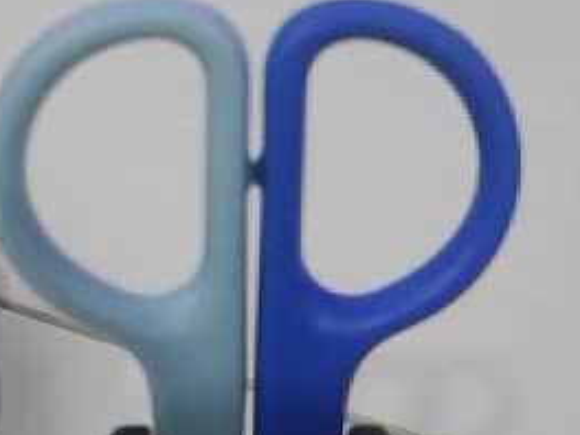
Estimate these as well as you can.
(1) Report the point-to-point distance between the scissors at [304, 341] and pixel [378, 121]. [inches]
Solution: Around 14.4 inches.
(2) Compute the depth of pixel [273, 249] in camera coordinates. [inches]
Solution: Around 4.1 inches.
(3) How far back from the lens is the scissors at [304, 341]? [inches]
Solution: Around 4.2 inches.
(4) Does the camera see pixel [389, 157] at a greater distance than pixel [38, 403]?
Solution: Yes.
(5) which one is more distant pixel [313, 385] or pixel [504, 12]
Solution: Pixel [504, 12].
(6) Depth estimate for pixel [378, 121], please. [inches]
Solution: Around 18.4 inches.
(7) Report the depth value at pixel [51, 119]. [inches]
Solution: Around 19.5 inches.
